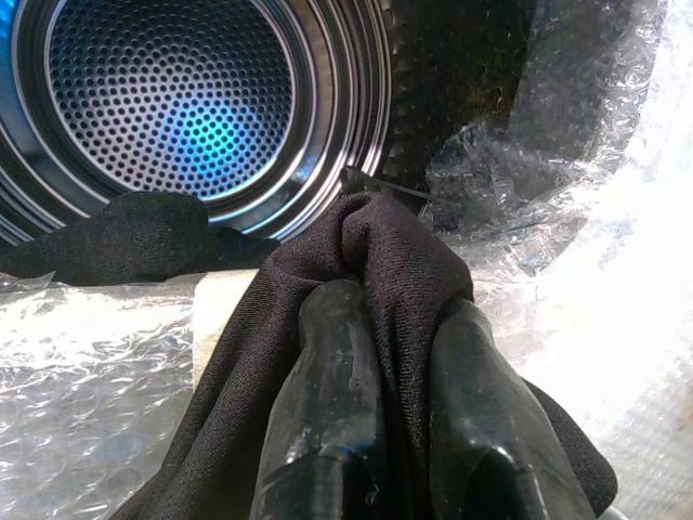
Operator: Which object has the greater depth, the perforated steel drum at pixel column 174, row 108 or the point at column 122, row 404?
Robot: The perforated steel drum at pixel column 174, row 108.
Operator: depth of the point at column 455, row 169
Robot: 9.3 inches.
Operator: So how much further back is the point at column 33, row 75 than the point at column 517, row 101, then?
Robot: 12.6 inches.
